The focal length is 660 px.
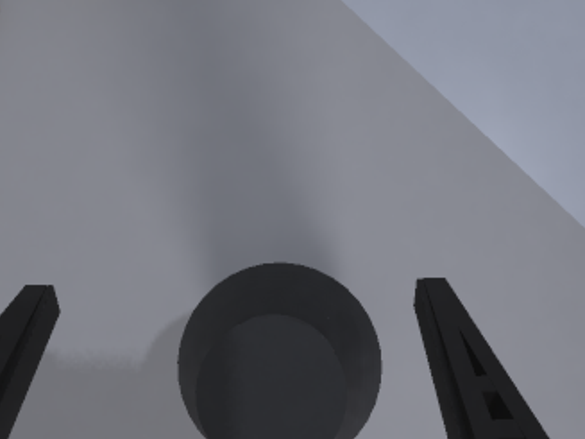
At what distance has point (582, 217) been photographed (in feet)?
0.946

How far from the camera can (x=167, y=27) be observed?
29.9cm

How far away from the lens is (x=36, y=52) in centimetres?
29.9

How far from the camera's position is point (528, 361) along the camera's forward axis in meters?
0.283

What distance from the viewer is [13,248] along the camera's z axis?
0.291 metres

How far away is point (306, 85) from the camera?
29.6cm
